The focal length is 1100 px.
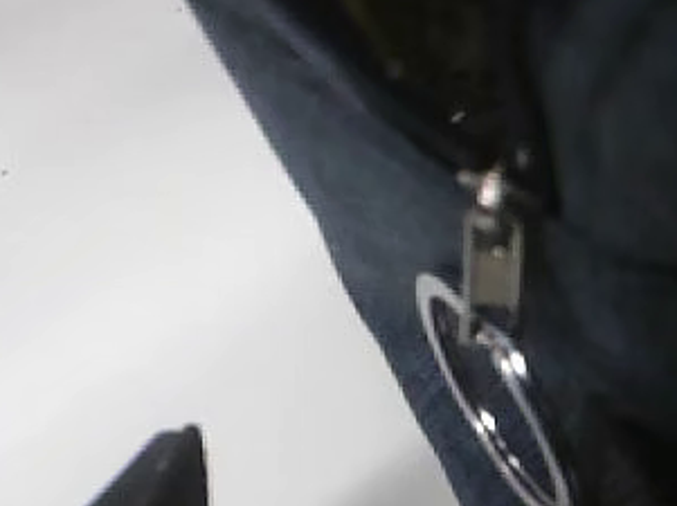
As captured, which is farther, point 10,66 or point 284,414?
point 10,66

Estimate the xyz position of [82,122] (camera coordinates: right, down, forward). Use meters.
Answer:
(-0.051, -0.026, 0.222)

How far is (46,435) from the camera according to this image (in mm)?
187

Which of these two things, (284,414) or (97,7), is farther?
(97,7)

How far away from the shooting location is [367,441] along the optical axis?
17.5cm

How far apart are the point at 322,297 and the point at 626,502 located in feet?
0.316

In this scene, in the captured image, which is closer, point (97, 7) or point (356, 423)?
point (356, 423)

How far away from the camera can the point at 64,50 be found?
9.20 inches

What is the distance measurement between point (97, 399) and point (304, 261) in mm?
42

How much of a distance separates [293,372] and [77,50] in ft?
0.300

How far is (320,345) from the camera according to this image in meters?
0.185

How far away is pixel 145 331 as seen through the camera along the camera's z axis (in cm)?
19.4

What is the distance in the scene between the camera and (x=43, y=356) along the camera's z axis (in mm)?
195

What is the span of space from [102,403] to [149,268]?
0.026 m

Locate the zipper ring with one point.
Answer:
(493, 401)

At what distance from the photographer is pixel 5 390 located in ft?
0.633

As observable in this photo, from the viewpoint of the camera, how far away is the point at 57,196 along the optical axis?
0.700ft

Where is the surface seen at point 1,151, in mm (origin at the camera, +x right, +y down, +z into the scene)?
(-66, -20, 222)
